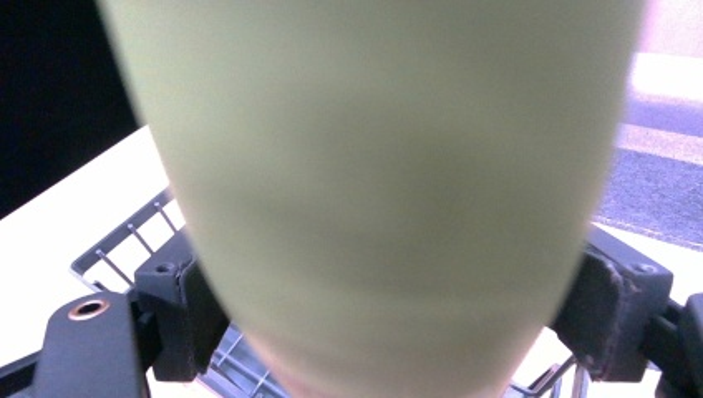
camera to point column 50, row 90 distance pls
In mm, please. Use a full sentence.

The camera is separated from point column 50, row 90 by 814 millimetres.

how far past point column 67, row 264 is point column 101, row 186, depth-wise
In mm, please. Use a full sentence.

Along the viewing axis, point column 101, row 186 lies beyond point column 67, row 264 by 74 millimetres.

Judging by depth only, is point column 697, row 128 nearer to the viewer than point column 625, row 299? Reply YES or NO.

NO

